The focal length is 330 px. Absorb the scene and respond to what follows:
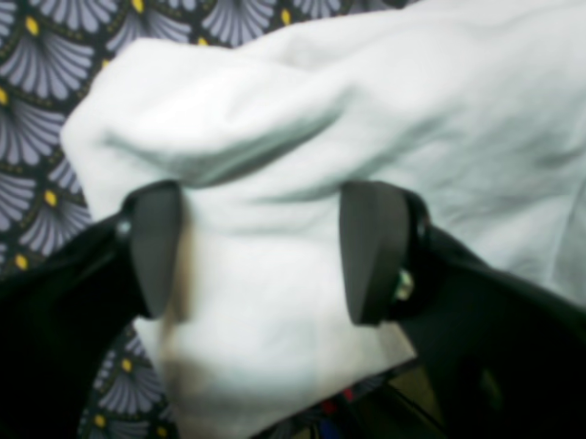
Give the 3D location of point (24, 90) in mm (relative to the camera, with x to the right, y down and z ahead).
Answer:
(-99, -48, 113)

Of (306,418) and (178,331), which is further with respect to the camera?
(306,418)

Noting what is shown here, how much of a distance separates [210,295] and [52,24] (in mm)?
116

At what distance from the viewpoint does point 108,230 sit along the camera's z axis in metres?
0.077

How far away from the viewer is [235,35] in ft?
0.444

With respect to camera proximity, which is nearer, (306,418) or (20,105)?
(20,105)

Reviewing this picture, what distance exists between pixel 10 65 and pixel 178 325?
11.3cm

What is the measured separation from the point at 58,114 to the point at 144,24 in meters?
0.048

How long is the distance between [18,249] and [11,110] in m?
0.052

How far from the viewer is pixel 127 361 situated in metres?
0.138

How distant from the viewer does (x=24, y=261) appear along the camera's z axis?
120mm

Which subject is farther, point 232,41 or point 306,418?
point 306,418

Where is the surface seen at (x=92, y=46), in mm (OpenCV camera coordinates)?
(-76, -65, 119)

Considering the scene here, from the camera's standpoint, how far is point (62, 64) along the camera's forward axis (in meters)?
0.116

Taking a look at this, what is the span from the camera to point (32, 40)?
0.368 feet

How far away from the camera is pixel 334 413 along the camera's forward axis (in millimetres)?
172

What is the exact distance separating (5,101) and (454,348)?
161 mm

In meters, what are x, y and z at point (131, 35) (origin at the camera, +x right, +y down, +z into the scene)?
(-0.062, -0.071, 0.123)

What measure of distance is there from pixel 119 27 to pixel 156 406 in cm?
16.1

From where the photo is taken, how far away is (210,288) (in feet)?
0.395

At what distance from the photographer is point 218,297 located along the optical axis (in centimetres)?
12.2
